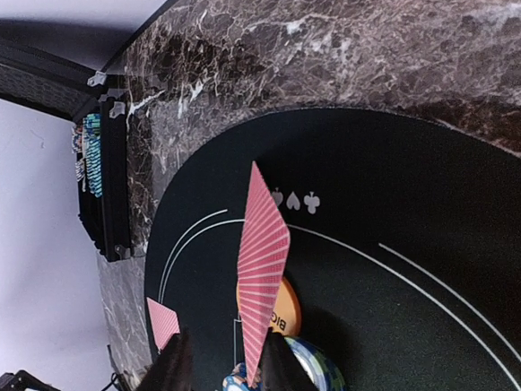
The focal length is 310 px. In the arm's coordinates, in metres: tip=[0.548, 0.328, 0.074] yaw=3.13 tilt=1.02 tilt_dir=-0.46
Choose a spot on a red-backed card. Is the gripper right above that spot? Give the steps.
Red-backed card: pixel (264, 245)
Going straight down, the gripper lands at: (326, 304)
Error right in the picture ≈ -0.024 m
Error up in the picture ≈ 0.025 m
Picture right, in the arm's axes = (cos(yaw), sin(yaw)) = (cos(3.13), sin(3.13)) = (-1.000, 0.012)
Picture up, in the arm's axes = (-sin(yaw), cos(yaw)) = (-0.012, -1.000)
Move = error right * picture right + error up * picture up = -0.024 * (-1.000, 0.012) + 0.025 * (-0.012, -1.000) = (0.024, -0.025) m
Target = tip + move = (0.548, 0.328) + (0.024, -0.025) = (0.572, 0.303) m
Distance to move = sqrt(0.024^2 + (-0.025)^2) = 0.035 m
Lined up (within 0.02 m)? 0.035 >= 0.02, so no
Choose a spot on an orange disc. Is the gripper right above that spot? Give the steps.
Orange disc: pixel (284, 321)
Going straight down, the gripper lands at: (326, 304)
Error right in the picture ≈ -0.023 m
Error up in the picture ≈ -0.016 m
Picture right, in the arm's axes = (cos(yaw), sin(yaw)) = (cos(3.13), sin(3.13)) = (-1.000, 0.012)
Picture up, in the arm's axes = (-sin(yaw), cos(yaw)) = (-0.012, -1.000)
Move = error right * picture right + error up * picture up = -0.023 * (-1.000, 0.012) + (-0.016) * (-0.012, -1.000) = (0.023, 0.016) m
Target = tip + move = (0.548, 0.328) + (0.023, 0.016) = (0.571, 0.344) m
Distance to move = sqrt(0.023^2 + 0.016^2) = 0.028 m
Lined up (within 0.02 m)? 0.028 >= 0.02, so no
